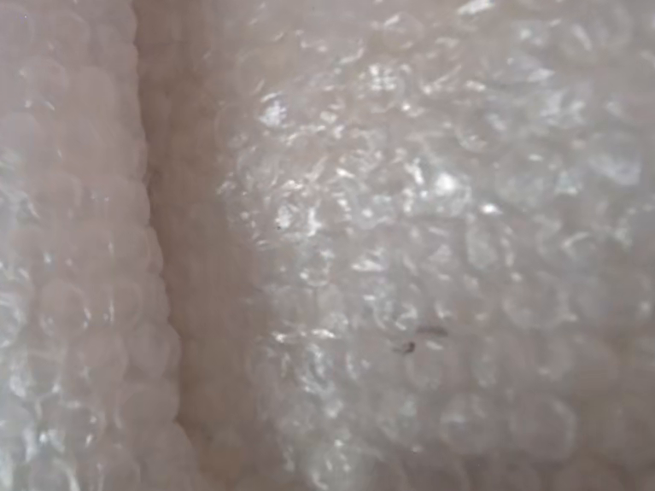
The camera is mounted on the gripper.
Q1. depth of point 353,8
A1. Looking through the camera, point 353,8 is about 12.5 centimetres away.

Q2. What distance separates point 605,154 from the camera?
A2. The camera depth at point 605,154 is 11.0 centimetres.

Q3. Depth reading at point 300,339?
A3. The distance from the camera to point 300,339 is 12.3 centimetres.

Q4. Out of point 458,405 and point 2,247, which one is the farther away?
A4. Ranking point 458,405 and point 2,247 by depth, the farther comes out as point 458,405.

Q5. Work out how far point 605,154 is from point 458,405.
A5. As the crow flies, point 605,154 to point 458,405 is 4.6 centimetres.

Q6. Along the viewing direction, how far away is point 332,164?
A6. Point 332,164 lies at roughly 12.4 centimetres from the camera.

